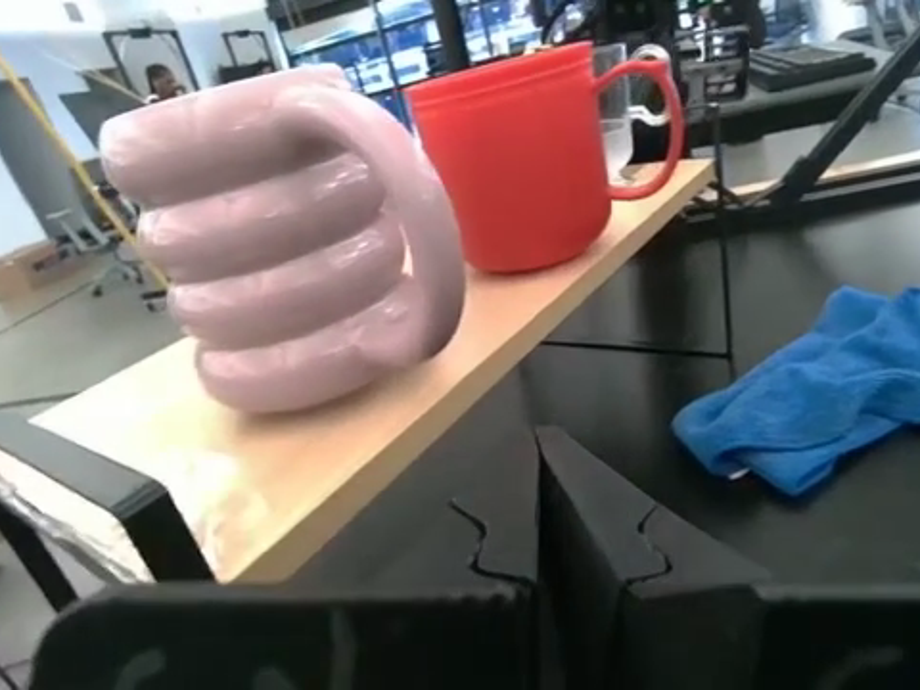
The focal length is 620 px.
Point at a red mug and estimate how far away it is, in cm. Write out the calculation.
Position in the image: (505, 114)
Edges: (530, 57), (587, 248)
Apparent size = √((587 − 530)² + (248 − 57)²) = 199 px
Actual size ≈ 8.7 cm
Distance = focal length × actual size ÷ apparent size = 620 × 8.7 ÷ 199 = 27.1 cm
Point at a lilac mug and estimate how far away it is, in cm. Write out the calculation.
Position in the image: (278, 179)
Edges: (232, 83), (364, 385)
Apparent size = √((364 − 232)² + (385 − 83)²) = 330 px
Actual size ≈ 9.9 cm
Distance = focal length × actual size ÷ apparent size = 620 × 9.9 ÷ 330 = 18.6 cm
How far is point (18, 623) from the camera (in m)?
1.732
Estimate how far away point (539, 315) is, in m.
0.256
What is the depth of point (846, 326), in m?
0.432
